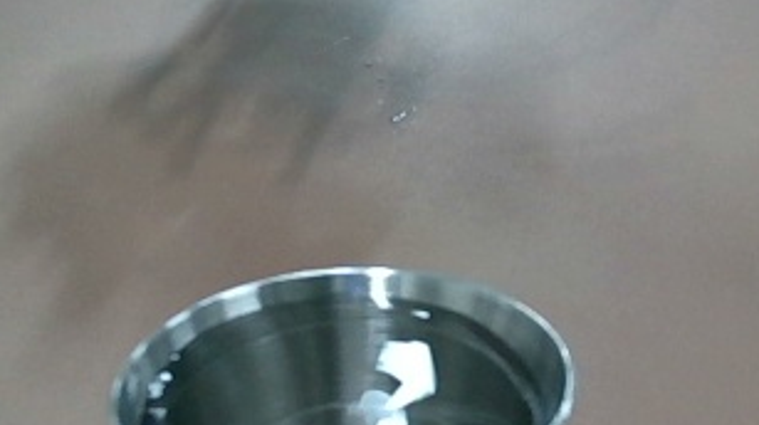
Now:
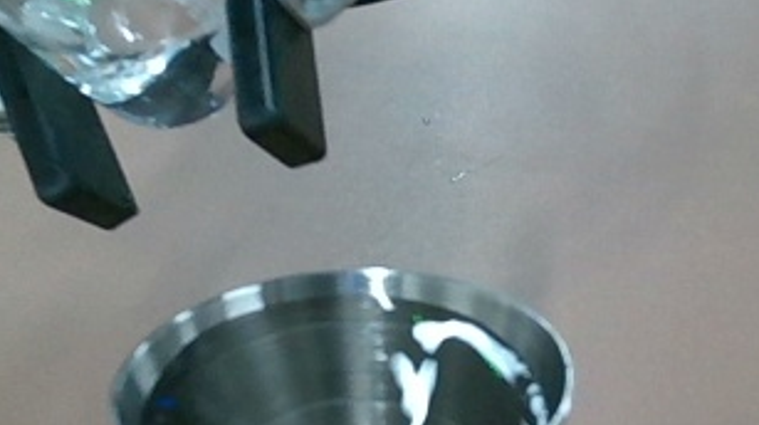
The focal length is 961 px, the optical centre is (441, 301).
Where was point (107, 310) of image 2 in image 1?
[35, 254]
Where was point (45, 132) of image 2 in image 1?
moved
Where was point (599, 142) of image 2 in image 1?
[546, 78]
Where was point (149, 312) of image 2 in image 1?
[79, 255]
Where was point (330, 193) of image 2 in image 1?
[269, 136]
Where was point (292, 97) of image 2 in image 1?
moved
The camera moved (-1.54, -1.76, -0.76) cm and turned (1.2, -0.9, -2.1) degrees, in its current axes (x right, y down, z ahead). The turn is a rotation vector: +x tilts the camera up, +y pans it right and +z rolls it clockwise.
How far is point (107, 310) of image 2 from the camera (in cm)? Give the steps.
In image 1: (35, 254)
Lens distortion: small
Corrected for the turn = (35, 254) rotated by (-1.2, 0.9, 2.1) degrees = (55, 260)
Shift in x = 55 - 107 = -52 px
Pixels from centre = 55 - 441 = -386 px
Depth = (focal length * move right - pixels from centre * move ahead) / shift = (961 * (-1.54) - (-386) * (-0.76)) / (-52) = (-1479.94 - 293.36) / (-52) = -1773.3 / (-52) = 34.1 cm
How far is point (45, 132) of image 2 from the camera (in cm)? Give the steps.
In image 1: it moved, so can't triangulate
Estimated depth ≈ 19.5 cm
